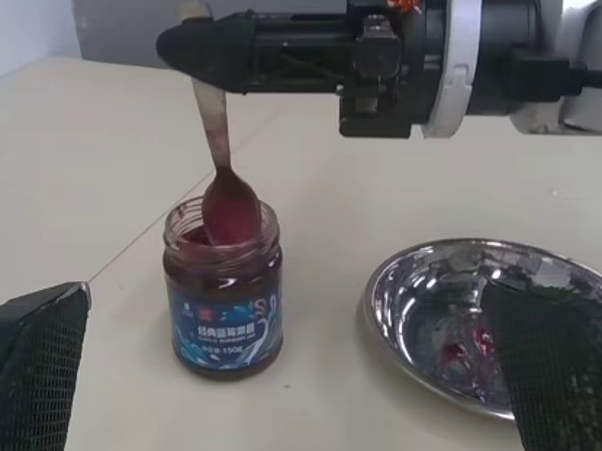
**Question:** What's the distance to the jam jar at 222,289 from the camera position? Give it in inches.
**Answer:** About 9.6 inches from the camera.

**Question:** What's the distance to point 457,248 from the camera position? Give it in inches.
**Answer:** About 13.5 inches from the camera.

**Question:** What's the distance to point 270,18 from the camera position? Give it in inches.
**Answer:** About 8.7 inches from the camera.

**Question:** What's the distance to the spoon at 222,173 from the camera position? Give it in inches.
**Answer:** About 10.2 inches from the camera.

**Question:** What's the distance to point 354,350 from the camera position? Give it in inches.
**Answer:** About 11.8 inches from the camera.

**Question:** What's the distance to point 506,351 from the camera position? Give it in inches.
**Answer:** About 3.8 inches from the camera.

